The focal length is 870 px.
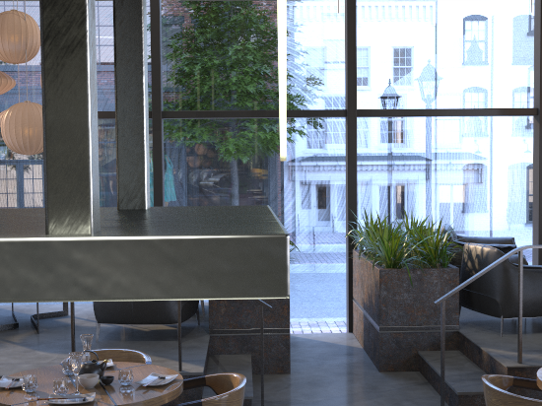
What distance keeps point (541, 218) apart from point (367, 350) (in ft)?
8.53

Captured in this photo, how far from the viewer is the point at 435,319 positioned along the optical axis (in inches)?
298

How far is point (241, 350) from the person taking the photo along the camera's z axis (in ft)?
24.7

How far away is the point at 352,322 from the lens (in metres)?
9.39

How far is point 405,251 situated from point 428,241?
0.30 m

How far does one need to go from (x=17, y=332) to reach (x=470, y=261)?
403 centimetres

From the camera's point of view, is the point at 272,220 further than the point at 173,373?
No

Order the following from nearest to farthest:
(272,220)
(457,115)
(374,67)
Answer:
(272,220)
(457,115)
(374,67)

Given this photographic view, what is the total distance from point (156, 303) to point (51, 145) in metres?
6.66

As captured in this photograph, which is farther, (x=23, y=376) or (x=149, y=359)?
(x=149, y=359)

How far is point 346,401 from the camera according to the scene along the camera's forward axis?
21.8ft

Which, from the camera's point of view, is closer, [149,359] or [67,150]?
[67,150]

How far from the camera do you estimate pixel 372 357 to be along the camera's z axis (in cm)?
800

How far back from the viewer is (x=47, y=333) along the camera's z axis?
763cm

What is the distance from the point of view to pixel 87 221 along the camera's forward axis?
56cm

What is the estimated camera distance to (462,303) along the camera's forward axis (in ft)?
25.8

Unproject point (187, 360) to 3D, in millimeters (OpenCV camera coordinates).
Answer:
(-622, 1175, 6511)

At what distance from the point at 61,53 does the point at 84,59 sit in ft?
0.05

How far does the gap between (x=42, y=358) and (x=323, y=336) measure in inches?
136

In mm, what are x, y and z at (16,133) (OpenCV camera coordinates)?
(-2230, -607, 7676)

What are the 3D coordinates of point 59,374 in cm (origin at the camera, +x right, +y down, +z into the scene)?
(-126, 102, 519)

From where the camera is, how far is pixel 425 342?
298 inches

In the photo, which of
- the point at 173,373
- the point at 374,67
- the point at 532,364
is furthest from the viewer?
the point at 374,67
